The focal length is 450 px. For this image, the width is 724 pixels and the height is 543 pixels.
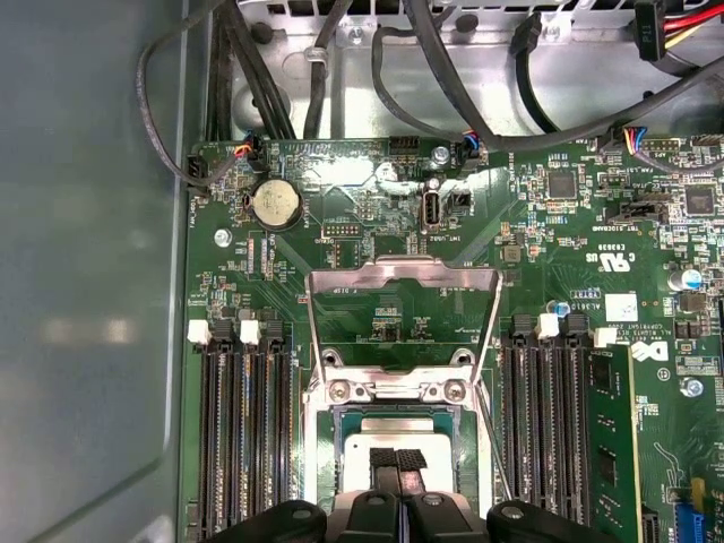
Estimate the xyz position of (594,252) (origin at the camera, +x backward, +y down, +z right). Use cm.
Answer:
(-18.9, -1.1, 9.9)

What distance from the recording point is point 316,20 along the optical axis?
0.696 ft

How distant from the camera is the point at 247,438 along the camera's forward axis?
18.4 centimetres

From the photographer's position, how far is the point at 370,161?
19.6cm

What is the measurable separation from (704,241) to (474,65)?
0.13 meters

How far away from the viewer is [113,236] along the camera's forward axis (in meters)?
0.15

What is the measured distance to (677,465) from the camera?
179 mm

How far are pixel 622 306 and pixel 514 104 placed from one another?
104 millimetres

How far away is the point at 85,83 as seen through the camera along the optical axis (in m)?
0.13

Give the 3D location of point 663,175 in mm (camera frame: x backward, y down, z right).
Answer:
(-191, -44, 130)

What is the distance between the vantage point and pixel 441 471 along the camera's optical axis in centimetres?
17.1

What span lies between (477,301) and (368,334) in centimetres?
4.8

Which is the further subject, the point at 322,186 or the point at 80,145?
the point at 322,186

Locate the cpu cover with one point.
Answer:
(402, 283)

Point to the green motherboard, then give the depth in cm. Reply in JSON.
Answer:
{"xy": [544, 236], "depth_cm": 19.0}

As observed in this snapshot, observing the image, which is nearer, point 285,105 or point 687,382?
point 687,382

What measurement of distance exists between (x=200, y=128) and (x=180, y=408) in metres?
0.13

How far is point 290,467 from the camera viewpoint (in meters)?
0.18

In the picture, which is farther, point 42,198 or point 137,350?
point 137,350
